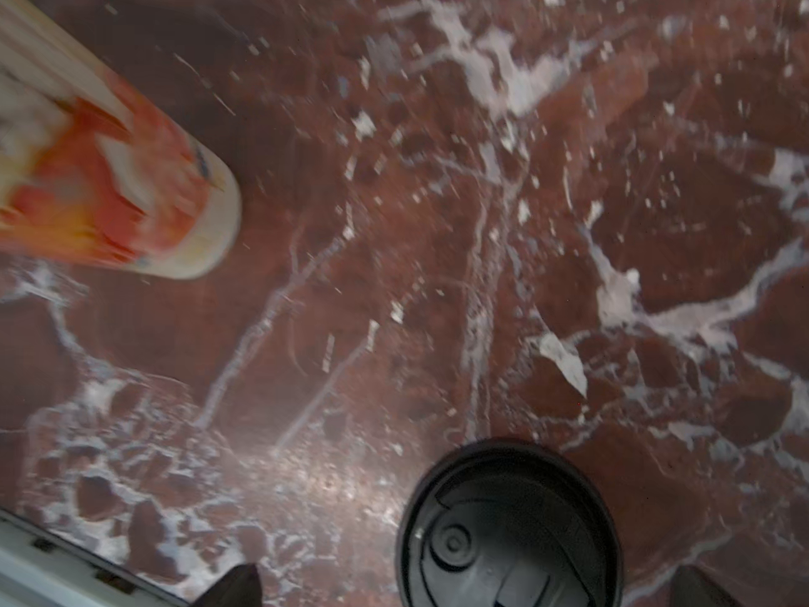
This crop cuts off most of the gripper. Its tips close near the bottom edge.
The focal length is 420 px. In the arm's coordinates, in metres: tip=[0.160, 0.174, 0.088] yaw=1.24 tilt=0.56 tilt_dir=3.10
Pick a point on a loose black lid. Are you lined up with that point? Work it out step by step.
Loose black lid: at (508, 563)
Spot straight below the gripper: (492, 501)
Gap right in the image ≈ 0.006 m
Gap up in the image ≈ -0.020 m
Image right, in the arm's axes = (cos(yaw), sin(yaw)) = (cos(1.24), sin(1.24)) = (0.325, 0.946)
Image up, in the arm's axes = (-sin(yaw), cos(yaw)) = (-0.946, 0.325)
Move = gap right × image right + gap up × image up = 0.006 × (0.325, 0.946) + (-0.020) × (-0.946, 0.325) = (0.021, -0.001) m
Target = tip + move = (0.160, 0.174) + (0.021, -0.001) = (0.181, 0.173) m
Length of the move = √(0.021² + (-0.001)²) = 0.021 m
Lined up (within 0.02 m)? 0.021 ≥ 0.02, so no
